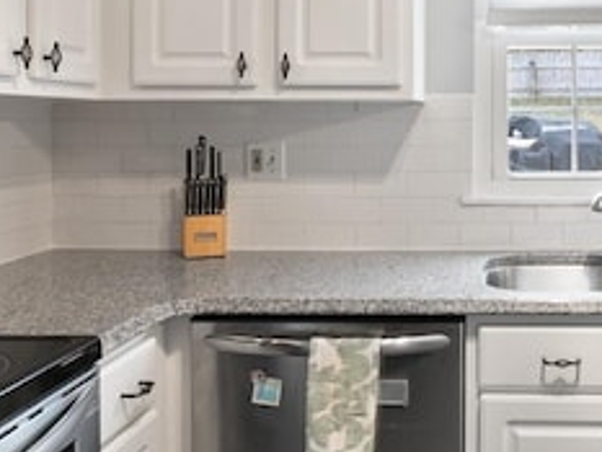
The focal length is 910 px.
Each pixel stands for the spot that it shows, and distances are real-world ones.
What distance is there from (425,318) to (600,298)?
1.37 feet

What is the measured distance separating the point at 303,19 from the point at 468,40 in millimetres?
585

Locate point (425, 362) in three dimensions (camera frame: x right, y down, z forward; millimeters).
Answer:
(294, 319, 2149)

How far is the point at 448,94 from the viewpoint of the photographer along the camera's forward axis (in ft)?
9.36

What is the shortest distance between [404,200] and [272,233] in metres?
0.43

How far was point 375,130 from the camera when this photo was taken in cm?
289

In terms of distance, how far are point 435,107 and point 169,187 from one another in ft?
2.87

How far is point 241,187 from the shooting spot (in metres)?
2.99

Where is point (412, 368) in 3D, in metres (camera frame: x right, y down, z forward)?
(0.26, 0.33, 2.16)

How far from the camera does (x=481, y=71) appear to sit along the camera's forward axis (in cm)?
283

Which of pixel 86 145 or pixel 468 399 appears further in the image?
pixel 86 145

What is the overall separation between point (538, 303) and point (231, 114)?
1.27m

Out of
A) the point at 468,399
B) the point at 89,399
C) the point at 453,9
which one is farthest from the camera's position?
the point at 453,9

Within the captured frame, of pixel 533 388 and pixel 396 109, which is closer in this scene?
pixel 533 388

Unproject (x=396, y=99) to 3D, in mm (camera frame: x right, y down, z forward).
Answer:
(269, -356, 2550)

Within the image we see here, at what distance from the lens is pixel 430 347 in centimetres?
213

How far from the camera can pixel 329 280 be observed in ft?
7.92

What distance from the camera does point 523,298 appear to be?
2.11 metres

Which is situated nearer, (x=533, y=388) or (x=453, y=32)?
(x=533, y=388)

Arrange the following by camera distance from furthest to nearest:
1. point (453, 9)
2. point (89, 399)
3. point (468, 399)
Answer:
point (453, 9), point (468, 399), point (89, 399)

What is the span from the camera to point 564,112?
9.32ft

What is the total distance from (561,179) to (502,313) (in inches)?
34.3

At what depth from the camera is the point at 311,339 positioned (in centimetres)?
218
